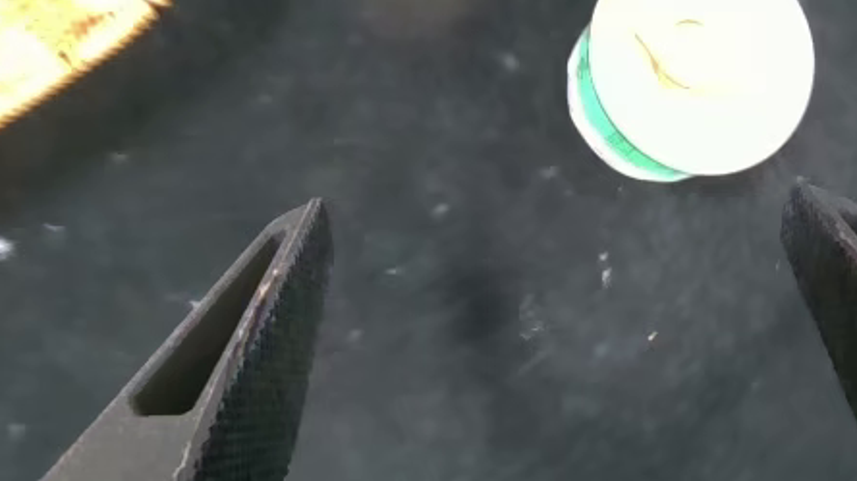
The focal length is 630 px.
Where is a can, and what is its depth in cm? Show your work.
Pixel: (693, 58)
Edge pixels: (593, 16), (800, 120)
Apparent size = √((800 − 593)² + (120 − 16)²) = 232 px
Real size ≈ 6.6 cm
Depth = focal length × real size ÷ apparent size = 630 × 6.6 ÷ 232 = 17.9 cm
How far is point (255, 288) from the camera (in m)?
0.101
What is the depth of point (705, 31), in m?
0.175
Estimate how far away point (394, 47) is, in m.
0.197
